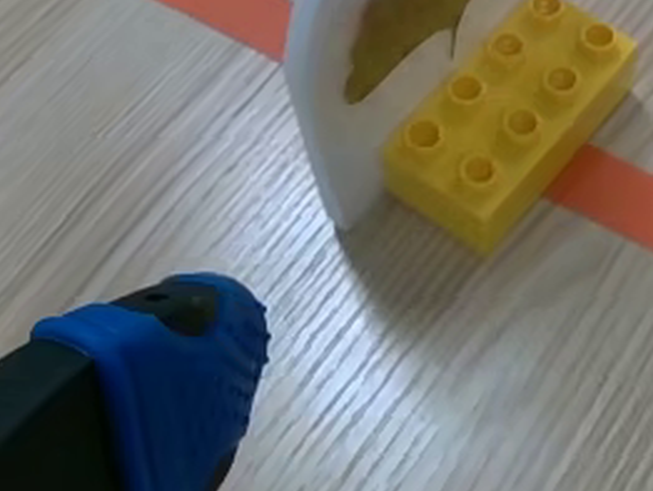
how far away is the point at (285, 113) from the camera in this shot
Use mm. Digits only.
270
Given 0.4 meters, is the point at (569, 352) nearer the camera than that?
Yes
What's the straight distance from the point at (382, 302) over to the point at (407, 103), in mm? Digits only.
47
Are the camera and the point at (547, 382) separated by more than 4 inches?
Yes
